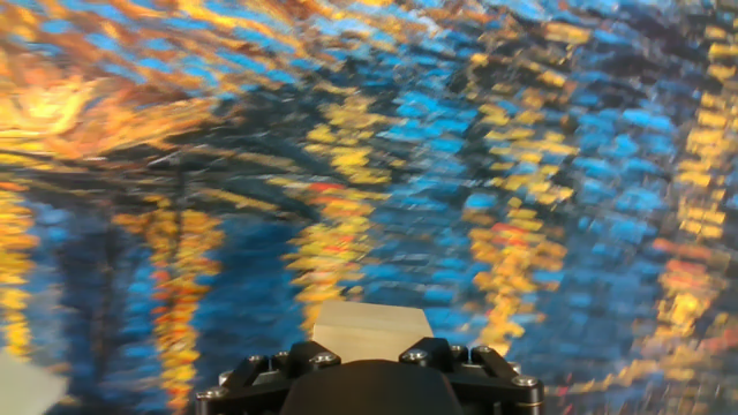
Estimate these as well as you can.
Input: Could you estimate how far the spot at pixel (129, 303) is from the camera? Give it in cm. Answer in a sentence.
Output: The range from the camera to the spot at pixel (129, 303) is 40.5 cm.
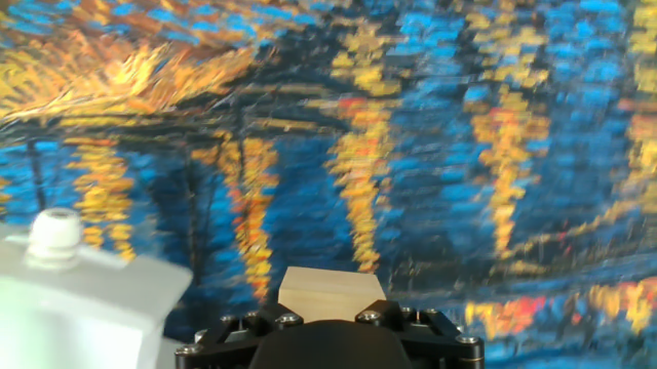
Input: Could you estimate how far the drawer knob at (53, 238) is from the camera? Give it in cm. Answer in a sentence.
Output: The range from the camera to the drawer knob at (53, 238) is 29.5 cm.
